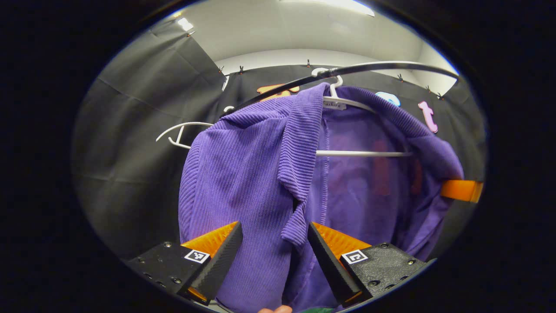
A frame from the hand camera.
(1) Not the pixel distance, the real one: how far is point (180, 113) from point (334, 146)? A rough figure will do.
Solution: The 3D distance between point (180, 113) and point (334, 146) comes to 70 centimeters.
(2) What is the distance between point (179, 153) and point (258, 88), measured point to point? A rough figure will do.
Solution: The distance of point (179, 153) from point (258, 88) is about 63 centimeters.
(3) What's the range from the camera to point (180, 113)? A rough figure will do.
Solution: The camera is separated from point (180, 113) by 53 centimeters.
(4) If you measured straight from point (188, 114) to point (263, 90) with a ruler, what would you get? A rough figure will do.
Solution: The distance from point (188, 114) to point (263, 90) is 46 centimeters.
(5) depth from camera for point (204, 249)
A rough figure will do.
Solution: From the viewpoint of this photo, point (204, 249) is 7 centimeters away.
